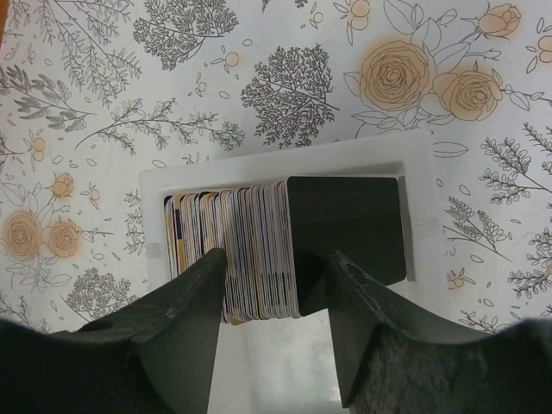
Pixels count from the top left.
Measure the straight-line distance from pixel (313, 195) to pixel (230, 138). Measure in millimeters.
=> About 104 millimeters.
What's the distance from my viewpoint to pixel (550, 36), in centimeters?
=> About 18.5 centimeters.
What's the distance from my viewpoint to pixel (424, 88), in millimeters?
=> 202 millimeters, roughly.
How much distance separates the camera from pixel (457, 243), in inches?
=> Pixel (457, 243) sits about 7.8 inches away.
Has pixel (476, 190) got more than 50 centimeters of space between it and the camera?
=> no
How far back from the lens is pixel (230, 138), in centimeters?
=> It's 23.4 centimeters away.
